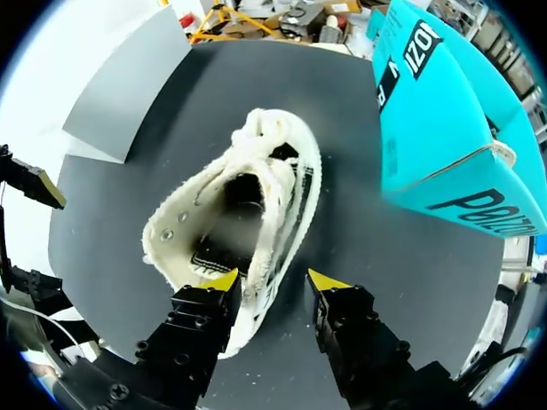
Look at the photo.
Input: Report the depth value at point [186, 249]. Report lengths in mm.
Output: 136 mm
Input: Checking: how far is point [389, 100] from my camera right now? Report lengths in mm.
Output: 177 mm
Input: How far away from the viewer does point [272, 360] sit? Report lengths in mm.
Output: 171 mm
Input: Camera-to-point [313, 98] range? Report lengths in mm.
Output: 225 mm
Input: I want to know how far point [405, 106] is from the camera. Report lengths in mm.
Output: 139 mm
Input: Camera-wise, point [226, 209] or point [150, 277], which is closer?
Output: point [226, 209]
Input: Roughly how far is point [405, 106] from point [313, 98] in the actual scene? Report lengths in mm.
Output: 127 mm
